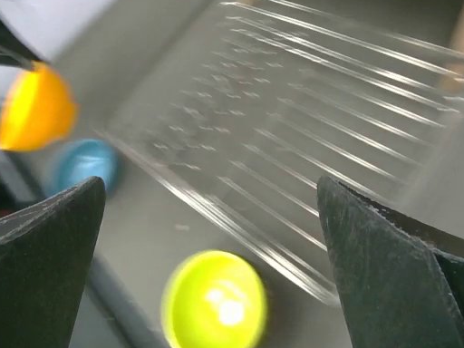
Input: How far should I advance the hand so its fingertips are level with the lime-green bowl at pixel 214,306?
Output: 0.030 m.
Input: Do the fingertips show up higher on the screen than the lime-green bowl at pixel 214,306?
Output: Yes.
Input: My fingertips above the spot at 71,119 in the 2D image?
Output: No.
